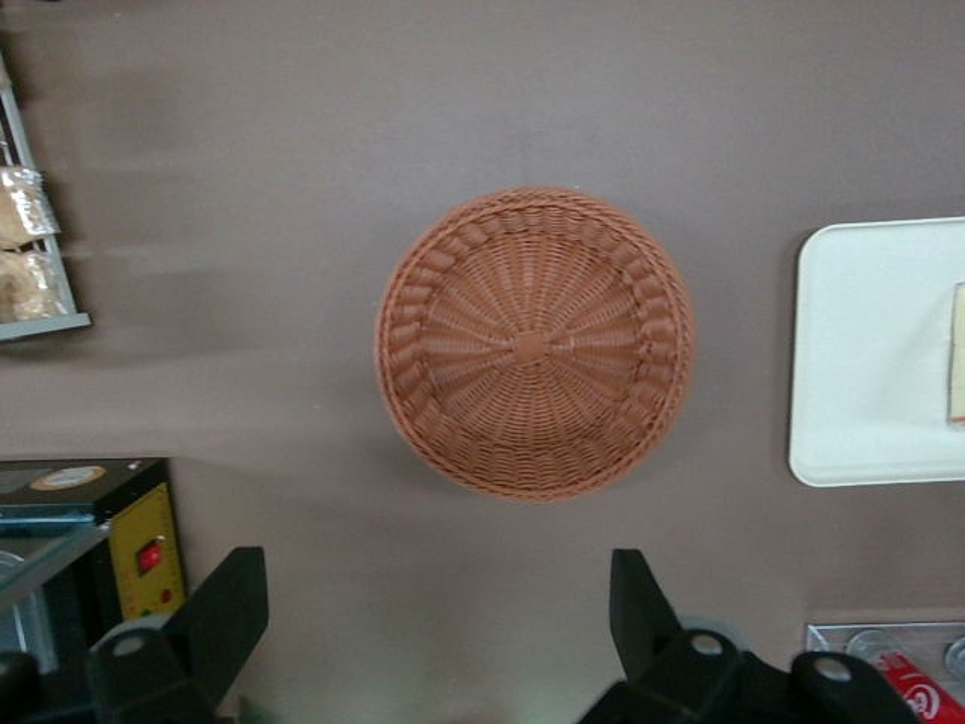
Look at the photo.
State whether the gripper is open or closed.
The gripper is open, with its two black fingers spread wide apart.
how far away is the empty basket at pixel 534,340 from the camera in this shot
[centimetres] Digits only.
57.7
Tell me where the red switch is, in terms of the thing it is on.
The red switch is on the yellow panel of the black machine.
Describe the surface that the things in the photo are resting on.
They are on a plain, smooth grey-brown surface.
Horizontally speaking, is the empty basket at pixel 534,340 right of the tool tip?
Yes.
